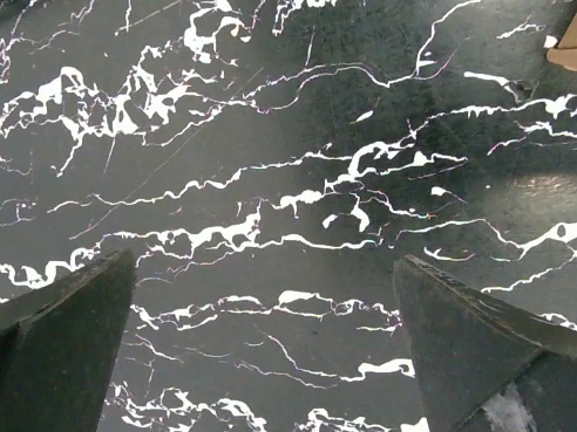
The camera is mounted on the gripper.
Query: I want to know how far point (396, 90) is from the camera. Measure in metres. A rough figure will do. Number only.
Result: 0.25
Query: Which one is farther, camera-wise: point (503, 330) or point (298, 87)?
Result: point (298, 87)
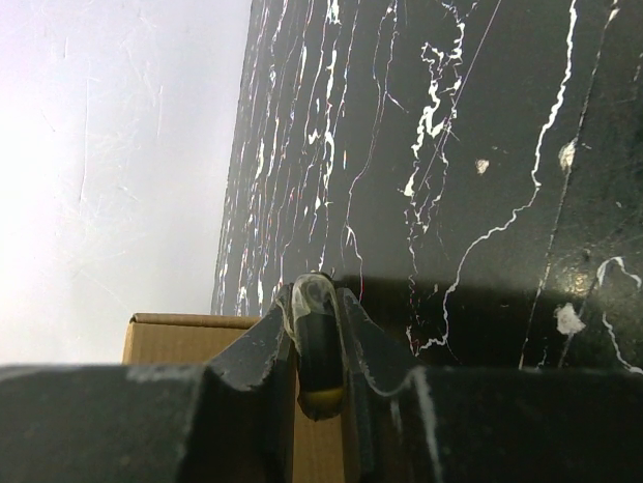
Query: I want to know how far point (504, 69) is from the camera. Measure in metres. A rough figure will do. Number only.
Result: 0.11
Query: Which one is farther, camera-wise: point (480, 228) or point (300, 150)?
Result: point (300, 150)
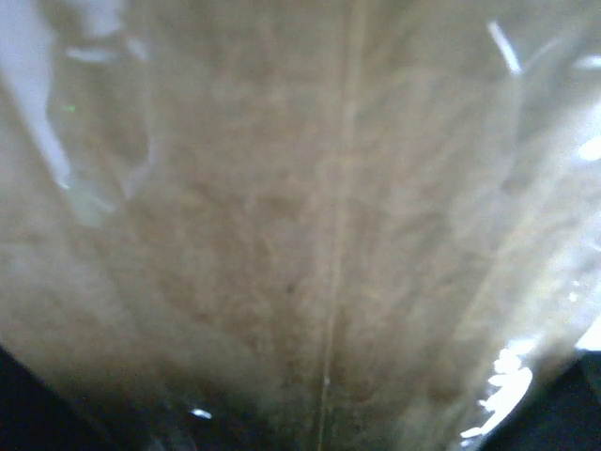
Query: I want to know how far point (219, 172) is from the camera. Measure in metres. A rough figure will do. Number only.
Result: 0.06
